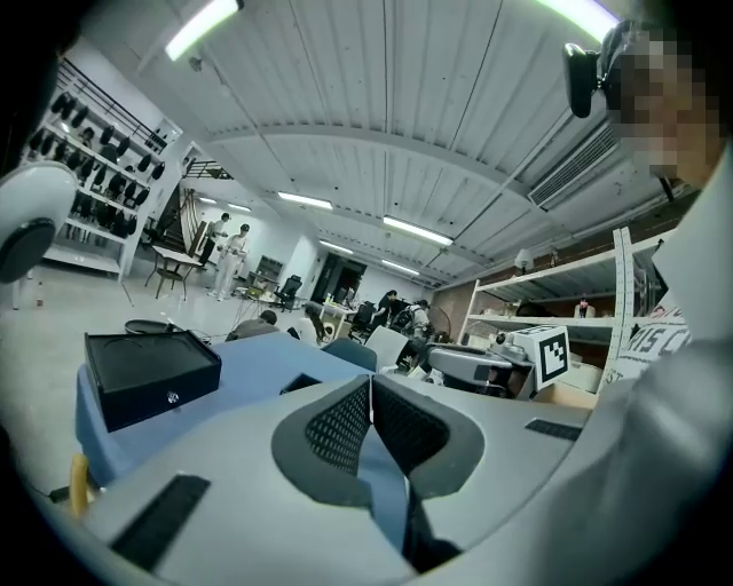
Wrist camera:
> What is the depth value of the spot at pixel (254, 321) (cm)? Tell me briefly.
Approximately 133 cm.
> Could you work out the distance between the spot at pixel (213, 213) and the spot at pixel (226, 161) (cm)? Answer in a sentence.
I get 291 cm.
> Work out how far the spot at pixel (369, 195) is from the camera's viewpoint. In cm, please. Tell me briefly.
Approximately 285 cm.
